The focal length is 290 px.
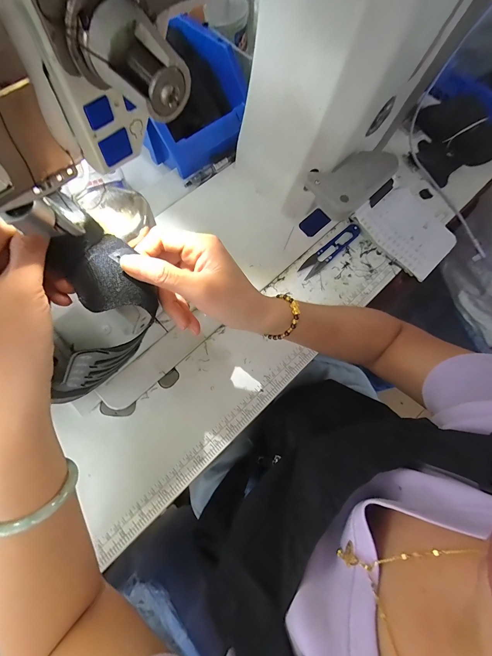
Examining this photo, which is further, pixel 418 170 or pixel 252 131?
pixel 418 170

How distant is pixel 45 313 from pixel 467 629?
278mm

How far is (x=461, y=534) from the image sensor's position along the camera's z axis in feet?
0.531

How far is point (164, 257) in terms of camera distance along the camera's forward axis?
0.240 m

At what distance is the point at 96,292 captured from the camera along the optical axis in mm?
207

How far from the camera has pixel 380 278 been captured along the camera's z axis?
0.419 meters

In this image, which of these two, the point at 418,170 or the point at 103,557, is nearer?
the point at 103,557

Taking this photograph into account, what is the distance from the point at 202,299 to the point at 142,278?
4.6cm

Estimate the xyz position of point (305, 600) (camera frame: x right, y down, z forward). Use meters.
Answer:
(0.037, 0.171, 0.182)

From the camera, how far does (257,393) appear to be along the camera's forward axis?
36.7 centimetres

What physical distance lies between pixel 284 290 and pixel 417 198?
26.3 centimetres

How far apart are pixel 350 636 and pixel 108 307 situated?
0.246m

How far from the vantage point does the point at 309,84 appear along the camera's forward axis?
284 millimetres

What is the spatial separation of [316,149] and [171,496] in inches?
16.96

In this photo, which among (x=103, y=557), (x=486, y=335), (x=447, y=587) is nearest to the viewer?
(x=447, y=587)

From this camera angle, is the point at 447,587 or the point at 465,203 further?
the point at 465,203

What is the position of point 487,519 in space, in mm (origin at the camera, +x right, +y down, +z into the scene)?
(134, 107, 161)

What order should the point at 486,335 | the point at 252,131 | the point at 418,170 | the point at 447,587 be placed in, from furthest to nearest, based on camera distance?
the point at 486,335 > the point at 418,170 > the point at 252,131 > the point at 447,587

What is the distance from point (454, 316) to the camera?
1.925 ft

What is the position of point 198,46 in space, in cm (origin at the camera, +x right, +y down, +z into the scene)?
(-7.0, -41.3, 42.6)

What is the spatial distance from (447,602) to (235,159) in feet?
1.649

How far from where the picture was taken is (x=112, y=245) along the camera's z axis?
0.212 metres

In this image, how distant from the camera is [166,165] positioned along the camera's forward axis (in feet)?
1.553
